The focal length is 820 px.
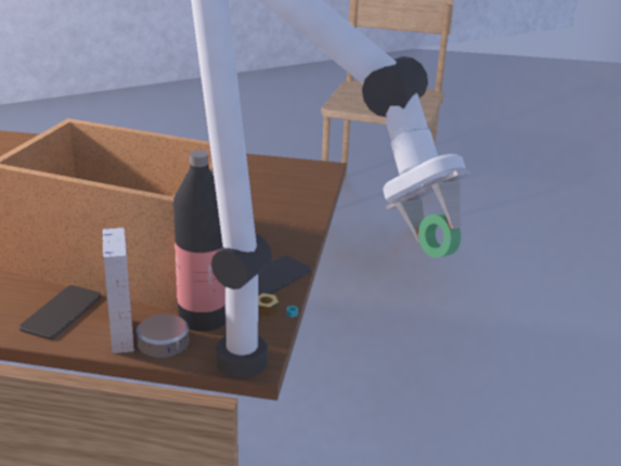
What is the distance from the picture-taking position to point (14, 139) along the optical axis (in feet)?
6.972

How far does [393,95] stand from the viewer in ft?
3.457

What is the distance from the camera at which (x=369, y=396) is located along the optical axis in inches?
94.62

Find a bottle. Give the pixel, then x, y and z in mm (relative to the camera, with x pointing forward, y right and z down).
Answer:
(198, 247), at (1319, -181, 24)

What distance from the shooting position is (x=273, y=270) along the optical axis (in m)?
1.571

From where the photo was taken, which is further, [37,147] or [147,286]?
[37,147]

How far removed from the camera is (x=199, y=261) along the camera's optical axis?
4.369 ft

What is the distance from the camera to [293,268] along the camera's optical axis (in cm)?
158.1

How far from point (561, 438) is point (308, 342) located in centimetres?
80.0

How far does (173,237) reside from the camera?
137.5 centimetres

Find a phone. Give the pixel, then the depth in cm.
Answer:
[60, 312], 141.5 cm

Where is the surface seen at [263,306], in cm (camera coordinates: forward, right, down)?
(143.9, -8.2, 12.9)

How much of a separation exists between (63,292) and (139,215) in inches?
9.11

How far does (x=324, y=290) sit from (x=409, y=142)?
188.1cm

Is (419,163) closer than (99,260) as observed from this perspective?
Yes

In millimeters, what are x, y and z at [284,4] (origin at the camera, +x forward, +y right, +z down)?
(1038, -33, -290)

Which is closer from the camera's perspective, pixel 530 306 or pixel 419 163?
pixel 419 163

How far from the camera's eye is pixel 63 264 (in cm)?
148.7

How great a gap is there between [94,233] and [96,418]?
0.560 m

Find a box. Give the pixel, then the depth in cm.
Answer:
(117,289), 127.8 cm
